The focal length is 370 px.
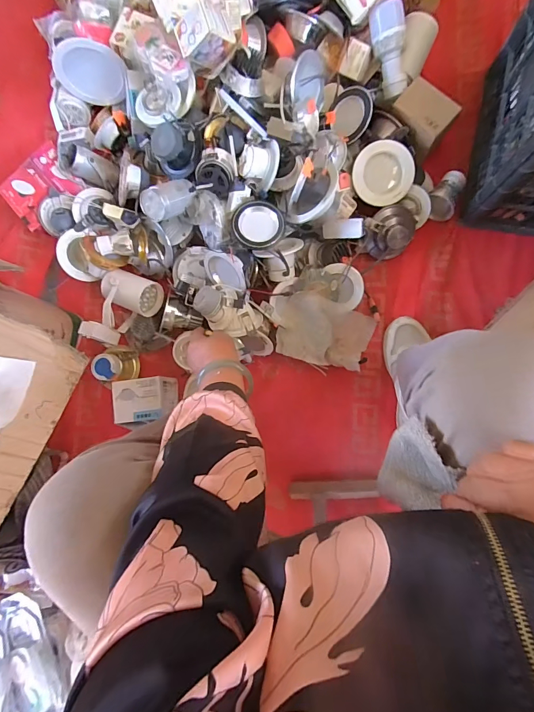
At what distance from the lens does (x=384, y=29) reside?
653mm

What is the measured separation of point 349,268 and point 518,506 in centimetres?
53.5

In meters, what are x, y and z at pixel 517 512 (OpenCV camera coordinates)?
(0.166, 0.104, 0.243)

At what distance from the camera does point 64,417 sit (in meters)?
0.802

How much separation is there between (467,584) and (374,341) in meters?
0.598

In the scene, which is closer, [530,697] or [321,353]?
[530,697]

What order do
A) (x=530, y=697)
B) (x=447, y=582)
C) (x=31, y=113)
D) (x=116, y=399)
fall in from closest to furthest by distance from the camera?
(x=530, y=697), (x=447, y=582), (x=116, y=399), (x=31, y=113)

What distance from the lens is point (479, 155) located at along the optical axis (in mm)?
769

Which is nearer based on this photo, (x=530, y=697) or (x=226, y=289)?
(x=530, y=697)

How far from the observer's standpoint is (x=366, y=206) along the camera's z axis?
2.356ft

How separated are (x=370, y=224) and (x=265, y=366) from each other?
35.2 cm

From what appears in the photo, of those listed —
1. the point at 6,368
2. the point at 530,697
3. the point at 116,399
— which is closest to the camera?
the point at 530,697

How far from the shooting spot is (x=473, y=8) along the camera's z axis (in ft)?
2.587

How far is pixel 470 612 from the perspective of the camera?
17.6 cm

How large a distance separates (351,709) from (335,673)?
0.013 m

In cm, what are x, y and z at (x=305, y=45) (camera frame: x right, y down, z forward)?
(7.5, -60.4, 71.3)

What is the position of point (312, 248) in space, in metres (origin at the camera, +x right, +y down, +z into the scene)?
(0.092, -0.221, 0.750)

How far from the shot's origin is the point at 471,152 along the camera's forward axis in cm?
77.0

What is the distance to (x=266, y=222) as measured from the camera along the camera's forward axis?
0.643m

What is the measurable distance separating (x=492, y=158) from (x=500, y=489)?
0.681m

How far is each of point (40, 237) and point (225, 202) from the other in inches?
18.77

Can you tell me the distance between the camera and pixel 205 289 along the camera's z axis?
0.664 m
